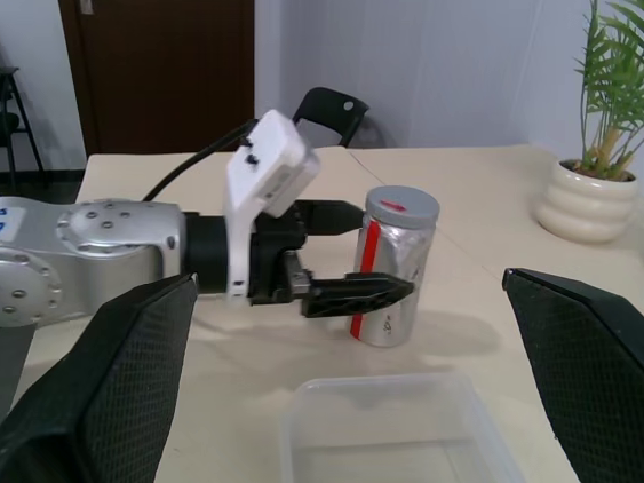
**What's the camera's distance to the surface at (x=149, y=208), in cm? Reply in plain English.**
The estimated depth of the surface at (x=149, y=208) from the camera is 24.4 centimeters.

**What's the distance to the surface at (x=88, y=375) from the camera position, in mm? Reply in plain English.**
The surface at (x=88, y=375) has a depth from the camera of 60 millimeters.

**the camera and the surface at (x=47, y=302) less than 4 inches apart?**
no

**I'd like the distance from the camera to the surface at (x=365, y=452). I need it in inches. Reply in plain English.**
The depth of the surface at (x=365, y=452) is 9.8 inches.

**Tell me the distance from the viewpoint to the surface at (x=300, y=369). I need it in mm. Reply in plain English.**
The surface at (x=300, y=369) is at a depth of 302 millimeters.

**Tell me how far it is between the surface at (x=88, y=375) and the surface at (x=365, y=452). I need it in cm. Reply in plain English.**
The real-world distance between the surface at (x=88, y=375) and the surface at (x=365, y=452) is approximately 22.1 centimeters.

